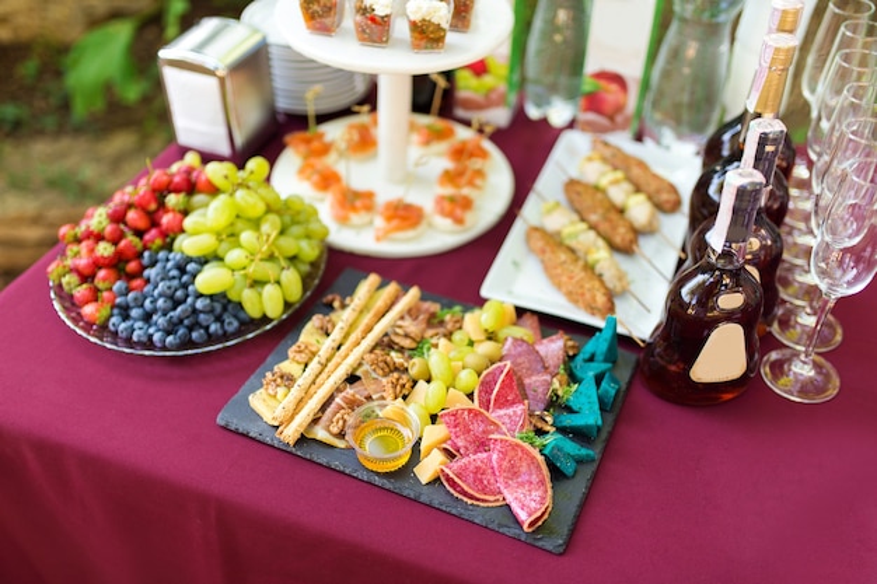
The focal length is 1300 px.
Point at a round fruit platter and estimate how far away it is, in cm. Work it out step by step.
Pixel: (189, 346)
Opposite edges: (66, 324), (307, 299)
Span in the image = √((307 − 66)² + (324 − 299)²) = 242 px
True span ≈ 23.2 cm
Distance from the camera = focal length × true span ÷ span in the image = 1300 × 23.2 ÷ 242 = 124.6 cm
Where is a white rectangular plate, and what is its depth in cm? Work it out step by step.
Pixel: (643, 279)
Opposite edges: (484, 296), (699, 172)
Span in the image = √((699 − 484)² + (296 − 172)²) = 248 px
True span ≈ 26.0 cm
Distance from the camera = focal length × true span ÷ span in the image = 1300 × 26.0 ÷ 248 = 136.3 cm
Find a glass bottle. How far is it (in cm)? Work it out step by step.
Pixel: (710, 311)
Opposite edges: (685, 404), (750, 168)
Span in the image = √((750 − 685)² + (404 − 168)²) = 245 px
True span ≈ 21.8 cm
Distance from the camera = focal length × true span ÷ span in the image = 1300 × 21.8 ÷ 245 = 115.7 cm
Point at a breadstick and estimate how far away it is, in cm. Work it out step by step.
Pixel: (346, 367)
Opposite edges: (283, 440), (418, 287)
Span in the image = √((418 − 283)² + (440 − 287)²) = 204 px
True span ≈ 18.6 cm
Distance from the camera = focal length × true span ÷ span in the image = 1300 × 18.6 ÷ 204 = 118.5 cm
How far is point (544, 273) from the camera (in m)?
1.344
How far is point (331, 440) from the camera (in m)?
1.155
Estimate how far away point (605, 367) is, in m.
1.206
